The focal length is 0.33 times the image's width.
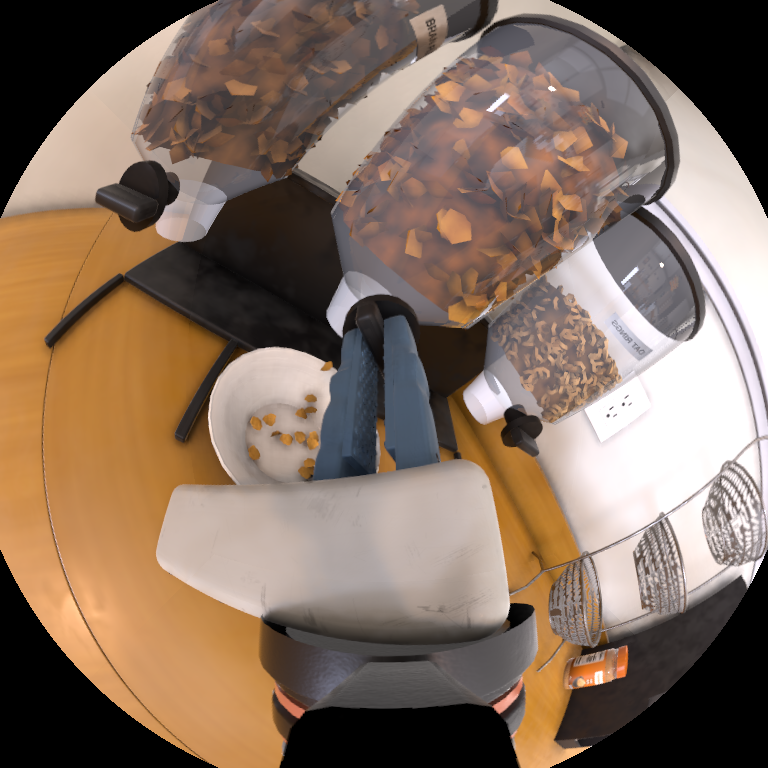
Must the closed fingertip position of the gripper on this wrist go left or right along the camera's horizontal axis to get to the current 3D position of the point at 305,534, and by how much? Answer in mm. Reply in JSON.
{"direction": "left", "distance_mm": 22}

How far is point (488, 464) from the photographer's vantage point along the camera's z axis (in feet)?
1.458

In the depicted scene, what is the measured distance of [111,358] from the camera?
0.125m

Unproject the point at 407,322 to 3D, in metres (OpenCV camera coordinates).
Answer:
(0.012, -0.031, 0.122)

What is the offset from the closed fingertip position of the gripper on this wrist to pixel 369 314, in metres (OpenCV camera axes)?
(-0.009, -0.006, -0.023)

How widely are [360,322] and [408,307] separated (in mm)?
32

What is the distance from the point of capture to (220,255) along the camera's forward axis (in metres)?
0.251

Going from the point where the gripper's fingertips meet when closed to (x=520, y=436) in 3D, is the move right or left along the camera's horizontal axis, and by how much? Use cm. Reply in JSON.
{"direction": "right", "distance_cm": 11.7}

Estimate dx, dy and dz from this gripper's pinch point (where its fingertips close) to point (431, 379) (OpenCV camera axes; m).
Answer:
(0.076, 0.018, 0.279)

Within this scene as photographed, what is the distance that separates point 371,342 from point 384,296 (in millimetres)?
28

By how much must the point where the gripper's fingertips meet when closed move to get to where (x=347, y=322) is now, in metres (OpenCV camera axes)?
(-0.023, -0.007, -0.002)

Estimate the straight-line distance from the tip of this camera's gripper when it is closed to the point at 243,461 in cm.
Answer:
13.2

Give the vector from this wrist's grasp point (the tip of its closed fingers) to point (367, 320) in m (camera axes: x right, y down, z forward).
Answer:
(-0.010, -0.003, -0.022)

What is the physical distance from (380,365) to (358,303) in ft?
0.116

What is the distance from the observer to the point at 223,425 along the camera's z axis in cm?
14.6

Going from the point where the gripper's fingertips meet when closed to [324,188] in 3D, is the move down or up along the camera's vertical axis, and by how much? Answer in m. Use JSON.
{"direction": "up", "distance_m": 0.164}

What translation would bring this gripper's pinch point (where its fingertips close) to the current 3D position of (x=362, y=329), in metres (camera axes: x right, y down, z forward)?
(-0.013, 0.000, -0.019)

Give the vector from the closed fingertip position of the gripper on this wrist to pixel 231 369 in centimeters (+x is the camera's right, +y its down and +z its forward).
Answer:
(-12.1, 1.5, 3.6)

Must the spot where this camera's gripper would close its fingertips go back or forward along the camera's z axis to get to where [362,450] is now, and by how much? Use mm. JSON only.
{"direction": "back", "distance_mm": 48}

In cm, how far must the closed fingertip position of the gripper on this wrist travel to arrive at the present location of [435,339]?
23.7
